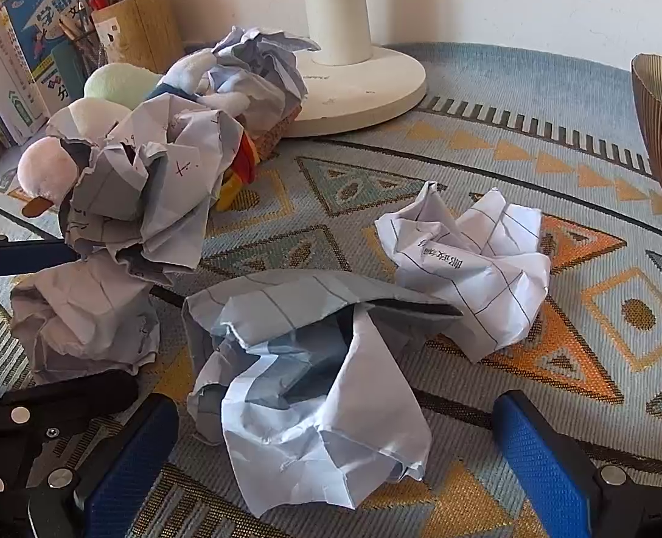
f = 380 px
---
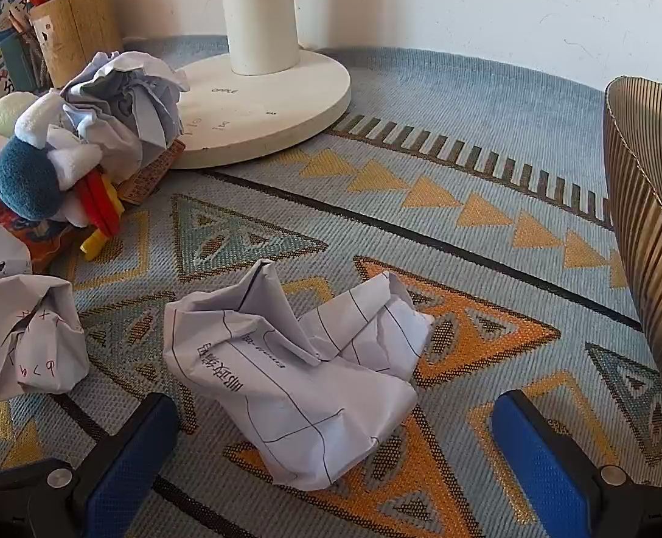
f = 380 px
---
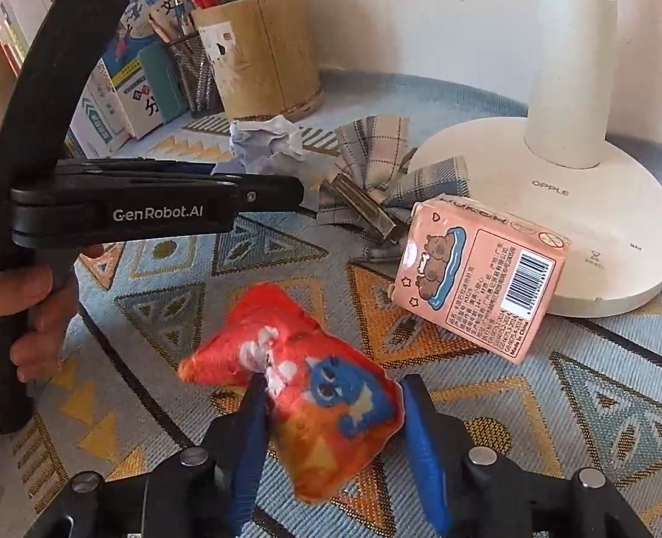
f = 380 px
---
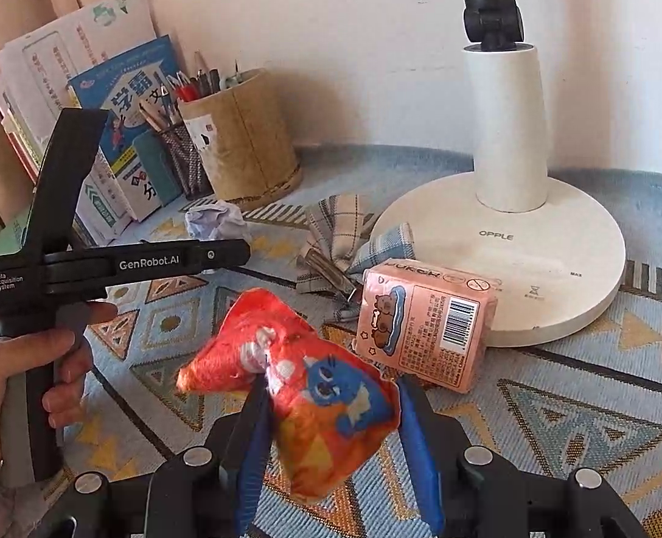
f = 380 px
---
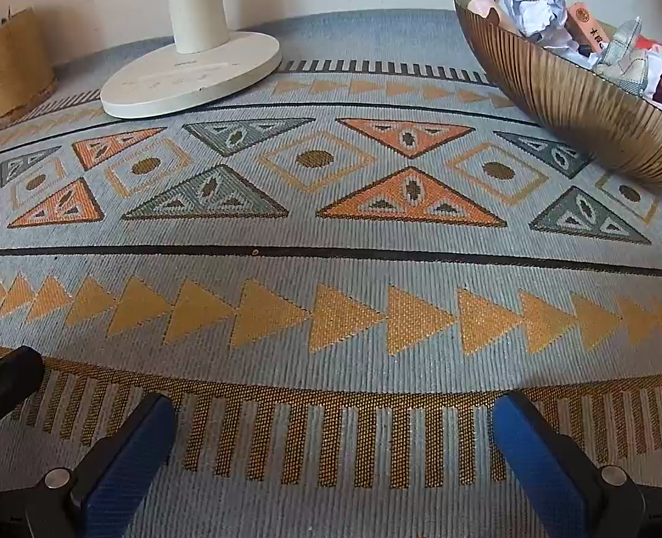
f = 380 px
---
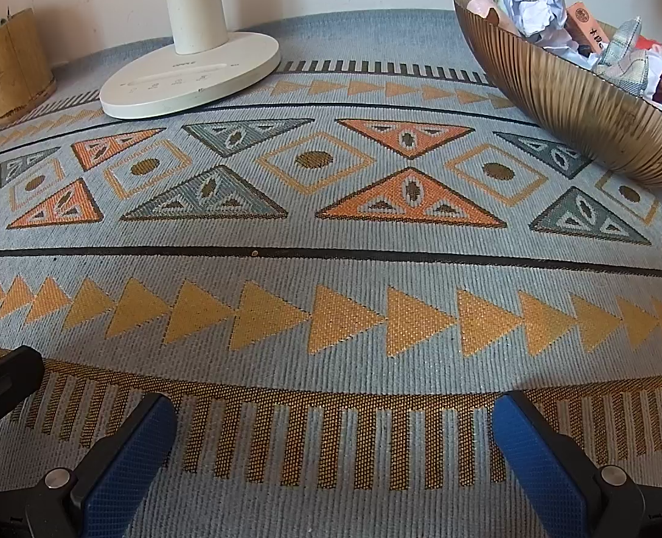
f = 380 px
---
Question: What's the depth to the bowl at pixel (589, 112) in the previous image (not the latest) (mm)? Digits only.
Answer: 155

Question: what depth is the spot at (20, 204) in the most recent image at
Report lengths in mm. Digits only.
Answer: 192

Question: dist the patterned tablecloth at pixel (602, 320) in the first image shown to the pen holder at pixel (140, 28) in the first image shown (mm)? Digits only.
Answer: 433

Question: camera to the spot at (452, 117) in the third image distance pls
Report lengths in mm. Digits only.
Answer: 268

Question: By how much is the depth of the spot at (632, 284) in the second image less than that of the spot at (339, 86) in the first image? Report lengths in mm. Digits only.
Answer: 135

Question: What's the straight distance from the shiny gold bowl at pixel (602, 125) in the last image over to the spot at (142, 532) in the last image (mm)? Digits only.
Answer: 274

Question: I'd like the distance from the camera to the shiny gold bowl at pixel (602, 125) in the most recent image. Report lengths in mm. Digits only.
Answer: 155

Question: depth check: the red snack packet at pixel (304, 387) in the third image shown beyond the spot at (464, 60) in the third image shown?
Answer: no

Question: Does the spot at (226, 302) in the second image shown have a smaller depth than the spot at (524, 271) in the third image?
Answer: yes

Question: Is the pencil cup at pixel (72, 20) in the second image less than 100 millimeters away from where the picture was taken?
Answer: no

